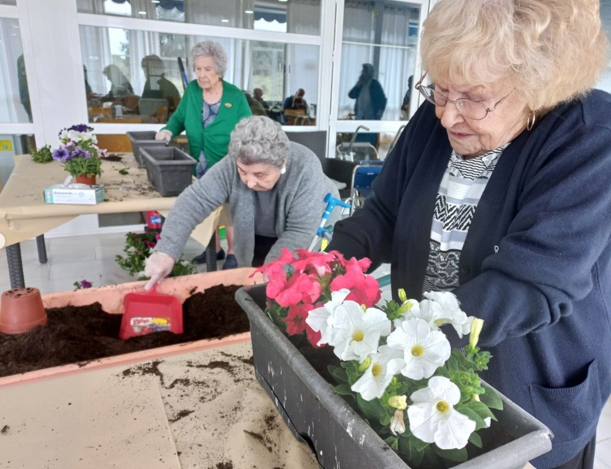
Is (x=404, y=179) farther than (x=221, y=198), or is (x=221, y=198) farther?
(x=221, y=198)

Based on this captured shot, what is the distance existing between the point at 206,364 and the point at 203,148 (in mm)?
2308

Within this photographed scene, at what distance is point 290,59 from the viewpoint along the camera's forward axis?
15.5 ft

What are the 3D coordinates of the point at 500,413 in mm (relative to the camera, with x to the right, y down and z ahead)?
(256, 235, 607)

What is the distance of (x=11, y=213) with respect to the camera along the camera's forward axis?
2006mm

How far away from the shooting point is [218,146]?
10.1ft

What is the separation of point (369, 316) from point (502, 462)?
220 millimetres

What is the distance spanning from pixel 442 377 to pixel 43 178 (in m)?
2.72

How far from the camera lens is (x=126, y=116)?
4.25 m

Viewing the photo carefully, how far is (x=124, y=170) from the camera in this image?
291 cm

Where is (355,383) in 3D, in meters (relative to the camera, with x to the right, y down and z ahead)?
(0.06, 0.18, 0.56)

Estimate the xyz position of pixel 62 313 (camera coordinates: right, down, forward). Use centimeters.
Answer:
(-75, 24, 142)

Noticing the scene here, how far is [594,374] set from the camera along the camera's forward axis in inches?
35.3

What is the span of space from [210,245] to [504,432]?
2.17 meters

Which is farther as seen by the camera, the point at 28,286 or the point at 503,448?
the point at 28,286

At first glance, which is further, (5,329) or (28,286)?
(28,286)

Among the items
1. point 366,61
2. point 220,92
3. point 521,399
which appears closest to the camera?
point 521,399

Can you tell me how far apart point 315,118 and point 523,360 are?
4331mm

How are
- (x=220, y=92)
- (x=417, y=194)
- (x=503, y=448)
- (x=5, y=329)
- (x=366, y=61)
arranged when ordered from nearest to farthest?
(x=503, y=448) < (x=417, y=194) < (x=5, y=329) < (x=220, y=92) < (x=366, y=61)

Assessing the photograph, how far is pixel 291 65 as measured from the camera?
4.73 meters

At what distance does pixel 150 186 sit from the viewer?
100 inches

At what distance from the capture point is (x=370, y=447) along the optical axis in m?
0.55

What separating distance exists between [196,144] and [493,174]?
259 cm
